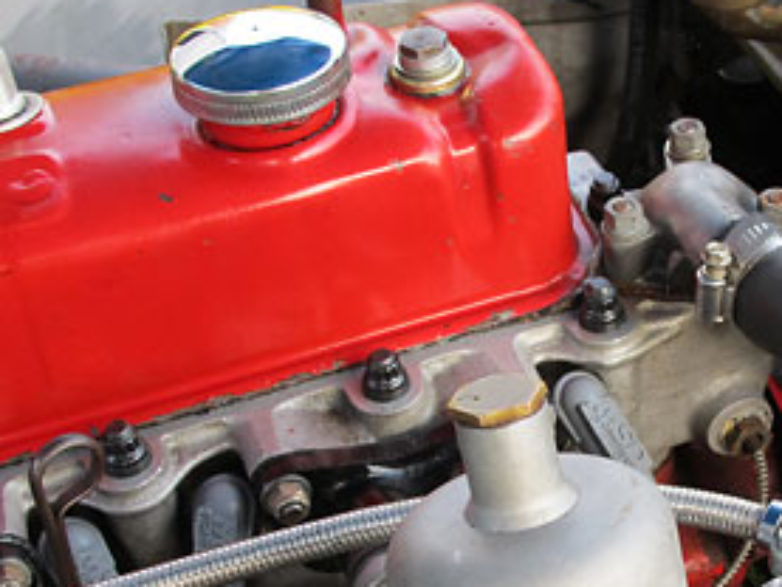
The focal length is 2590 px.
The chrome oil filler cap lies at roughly seventy-seven centimetres from the camera.
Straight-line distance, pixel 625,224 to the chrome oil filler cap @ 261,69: twelve centimetres.
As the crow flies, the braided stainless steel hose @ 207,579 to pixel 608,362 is fifteen centimetres.
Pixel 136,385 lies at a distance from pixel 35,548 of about six centimetres.
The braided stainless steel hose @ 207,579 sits seventy-two centimetres from the camera.
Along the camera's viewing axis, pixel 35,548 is seventy-seven centimetres out.
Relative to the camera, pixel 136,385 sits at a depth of seventy-nine centimetres.
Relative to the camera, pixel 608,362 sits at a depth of eighty-one centimetres.
